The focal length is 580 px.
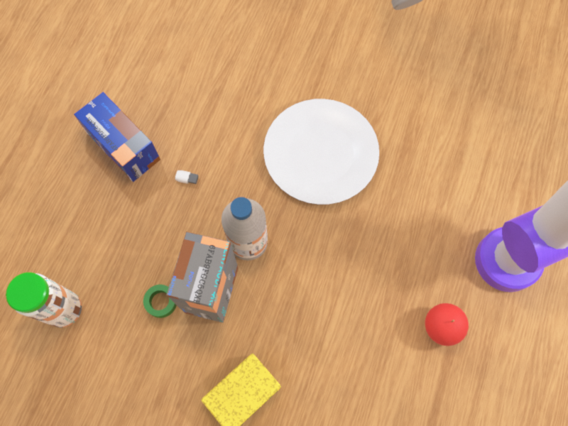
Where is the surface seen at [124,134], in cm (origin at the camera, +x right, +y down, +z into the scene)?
(-26.4, -13.0, 95.9)

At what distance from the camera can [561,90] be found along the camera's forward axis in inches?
42.05

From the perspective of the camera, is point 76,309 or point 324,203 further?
point 324,203

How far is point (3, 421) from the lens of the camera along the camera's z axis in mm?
883

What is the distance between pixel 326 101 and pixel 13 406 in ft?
2.357

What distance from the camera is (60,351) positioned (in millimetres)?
916

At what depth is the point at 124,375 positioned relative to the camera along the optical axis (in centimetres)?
90.4

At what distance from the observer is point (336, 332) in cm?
92.6

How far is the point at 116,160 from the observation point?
3.165 ft

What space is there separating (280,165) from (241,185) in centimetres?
7.7

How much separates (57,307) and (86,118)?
32.3 centimetres

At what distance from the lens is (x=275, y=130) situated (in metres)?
1.026

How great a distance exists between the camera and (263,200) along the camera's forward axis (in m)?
0.998

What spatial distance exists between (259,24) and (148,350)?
0.636 meters

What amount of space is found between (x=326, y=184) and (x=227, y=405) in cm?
39.5

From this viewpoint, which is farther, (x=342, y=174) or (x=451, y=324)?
(x=342, y=174)

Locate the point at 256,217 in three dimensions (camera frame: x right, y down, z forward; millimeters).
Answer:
(-40, 7, 838)

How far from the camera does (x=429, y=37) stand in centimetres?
110.5

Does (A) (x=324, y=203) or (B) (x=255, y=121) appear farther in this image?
(B) (x=255, y=121)

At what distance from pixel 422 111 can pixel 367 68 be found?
0.435 feet

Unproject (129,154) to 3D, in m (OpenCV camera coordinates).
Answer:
(-0.253, -0.096, 0.947)
